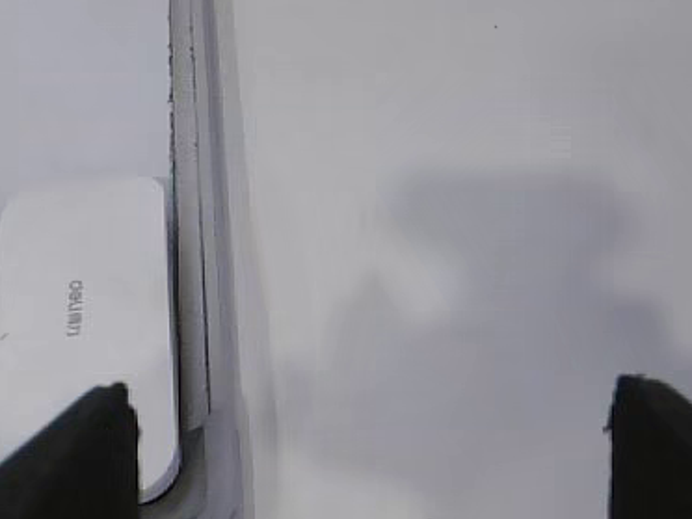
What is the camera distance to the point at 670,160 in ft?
1.360

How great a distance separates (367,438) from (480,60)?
217 millimetres

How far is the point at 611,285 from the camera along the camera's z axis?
1.225 ft

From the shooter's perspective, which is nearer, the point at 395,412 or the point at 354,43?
the point at 395,412

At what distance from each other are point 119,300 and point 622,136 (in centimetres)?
24.4

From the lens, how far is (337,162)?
419 mm

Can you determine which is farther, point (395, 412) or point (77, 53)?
point (77, 53)

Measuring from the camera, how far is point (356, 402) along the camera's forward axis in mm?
345

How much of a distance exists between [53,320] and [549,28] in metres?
0.295

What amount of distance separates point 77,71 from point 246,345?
0.178 metres

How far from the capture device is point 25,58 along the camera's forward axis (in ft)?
1.503

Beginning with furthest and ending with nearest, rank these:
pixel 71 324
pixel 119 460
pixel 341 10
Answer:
pixel 341 10 → pixel 71 324 → pixel 119 460

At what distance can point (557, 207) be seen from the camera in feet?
1.311

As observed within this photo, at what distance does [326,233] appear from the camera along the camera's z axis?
394mm

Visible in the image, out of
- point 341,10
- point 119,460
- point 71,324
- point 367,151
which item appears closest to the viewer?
point 119,460

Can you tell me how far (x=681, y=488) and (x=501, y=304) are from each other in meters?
0.276

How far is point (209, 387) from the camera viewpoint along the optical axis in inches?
13.42

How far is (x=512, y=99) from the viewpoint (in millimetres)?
442

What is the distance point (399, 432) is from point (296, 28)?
23.7cm

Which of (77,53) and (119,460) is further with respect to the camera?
(77,53)

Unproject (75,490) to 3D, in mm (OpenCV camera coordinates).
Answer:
(-28, 24, 98)

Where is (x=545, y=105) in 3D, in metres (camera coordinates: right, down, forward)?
(0.097, -0.075, 0.439)

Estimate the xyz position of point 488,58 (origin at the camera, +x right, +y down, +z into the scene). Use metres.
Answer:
(0.072, -0.102, 0.461)
